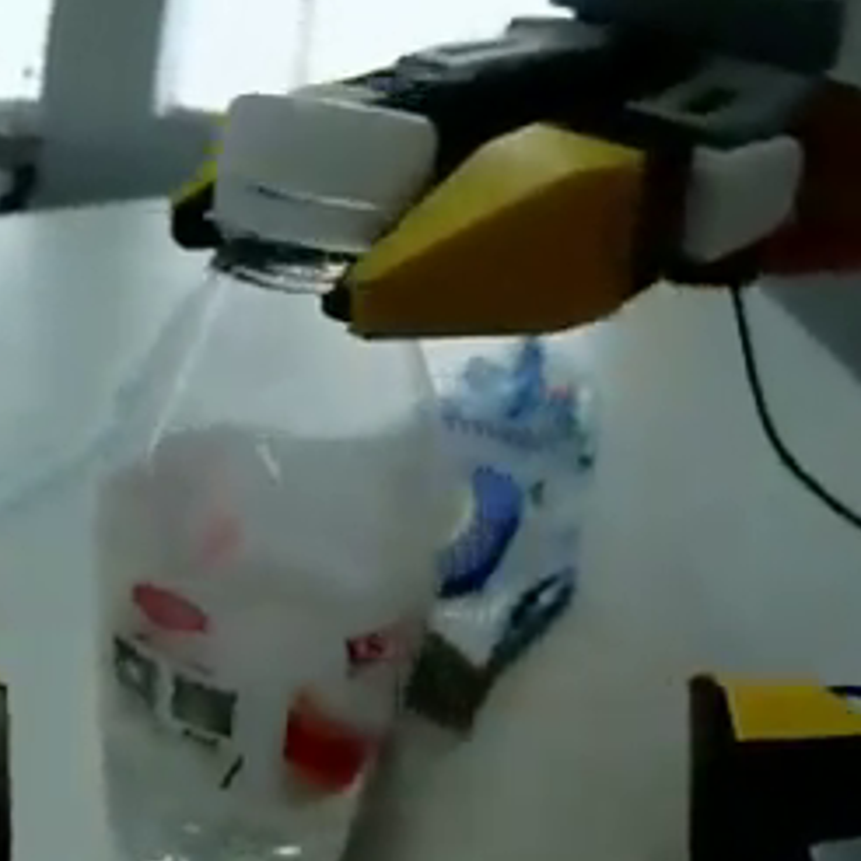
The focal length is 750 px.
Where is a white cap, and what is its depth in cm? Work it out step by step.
Location: (323, 166)
Endpoints: (220, 152), (420, 188)
Apparent size = √((420 − 220)² + (188 − 152)²) = 203 px
Actual size ≈ 2.8 cm
Depth = focal length × actual size / apparent size = 750 × 2.8 / 203 = 10.3 cm
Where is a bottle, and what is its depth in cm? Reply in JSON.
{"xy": [278, 505], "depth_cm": 10.3}
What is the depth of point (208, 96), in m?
2.630
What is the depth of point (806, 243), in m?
0.193
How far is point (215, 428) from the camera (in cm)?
10.3
